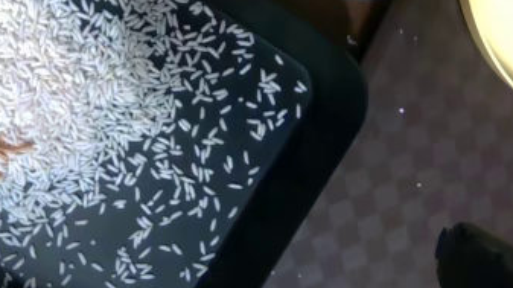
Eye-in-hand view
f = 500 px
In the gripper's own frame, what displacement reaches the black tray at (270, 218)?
27 millimetres to the right / 92 millimetres down / 111 millimetres forward.

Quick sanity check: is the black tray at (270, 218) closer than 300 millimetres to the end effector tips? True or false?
True.

